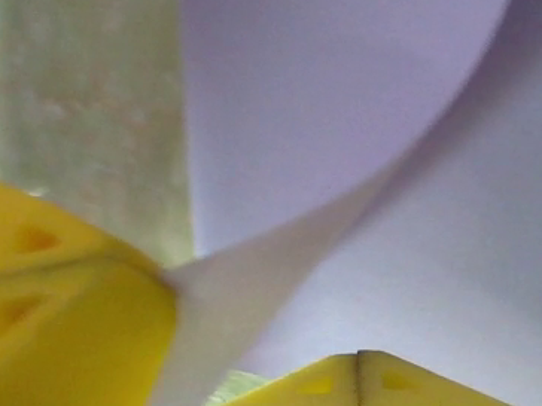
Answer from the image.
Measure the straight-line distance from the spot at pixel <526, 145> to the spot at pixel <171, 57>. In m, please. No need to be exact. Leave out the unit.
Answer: 0.10
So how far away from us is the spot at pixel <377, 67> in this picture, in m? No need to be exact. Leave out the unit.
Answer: 0.11
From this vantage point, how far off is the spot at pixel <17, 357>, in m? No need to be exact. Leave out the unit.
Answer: 0.07
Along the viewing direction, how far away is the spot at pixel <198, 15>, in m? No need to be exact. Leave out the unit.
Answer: 0.15
